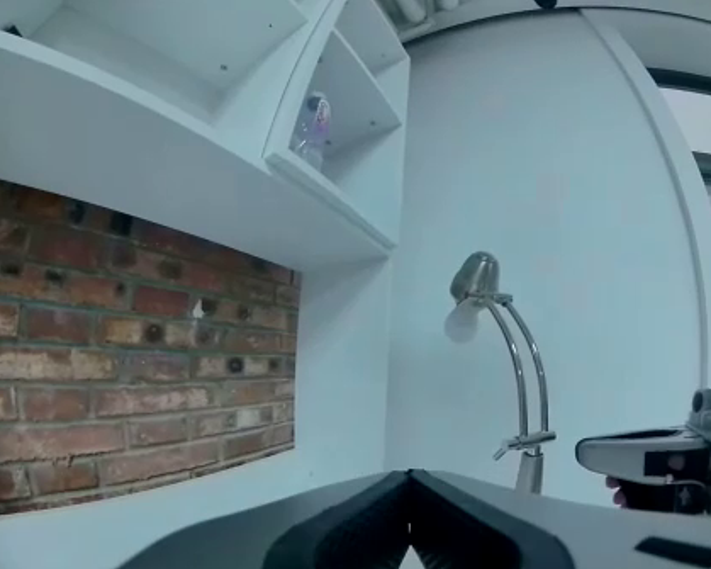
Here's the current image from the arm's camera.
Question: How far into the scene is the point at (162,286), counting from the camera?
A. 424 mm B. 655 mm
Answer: A

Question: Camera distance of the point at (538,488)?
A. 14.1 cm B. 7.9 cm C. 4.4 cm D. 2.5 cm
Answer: A

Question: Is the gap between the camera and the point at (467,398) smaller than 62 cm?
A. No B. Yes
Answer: B

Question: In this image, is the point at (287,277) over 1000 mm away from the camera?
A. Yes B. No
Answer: B

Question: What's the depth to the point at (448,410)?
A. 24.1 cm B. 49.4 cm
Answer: B

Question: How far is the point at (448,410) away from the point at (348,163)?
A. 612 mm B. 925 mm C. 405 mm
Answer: A

